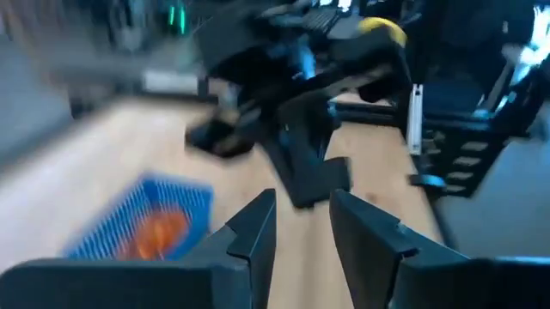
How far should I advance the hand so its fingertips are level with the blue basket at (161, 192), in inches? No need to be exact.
10 inches.
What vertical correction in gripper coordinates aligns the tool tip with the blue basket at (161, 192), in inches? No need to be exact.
Down 5 inches.
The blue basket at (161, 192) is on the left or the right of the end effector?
Left.
